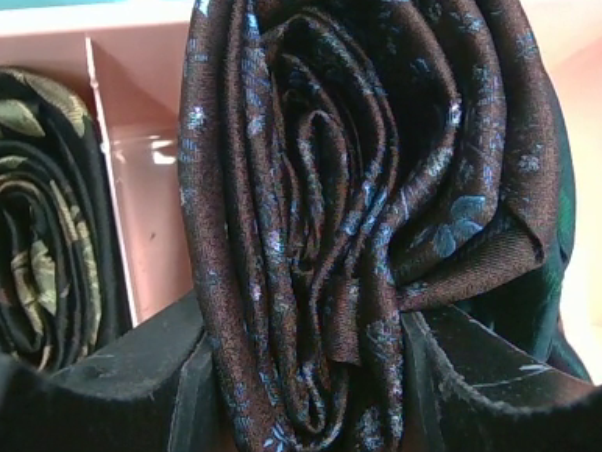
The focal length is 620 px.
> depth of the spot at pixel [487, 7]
About 93 mm.
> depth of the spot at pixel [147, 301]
About 213 mm.
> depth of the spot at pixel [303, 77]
About 106 mm.
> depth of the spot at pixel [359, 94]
About 105 mm.
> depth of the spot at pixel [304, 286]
About 97 mm.
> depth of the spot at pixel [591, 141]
About 220 mm.
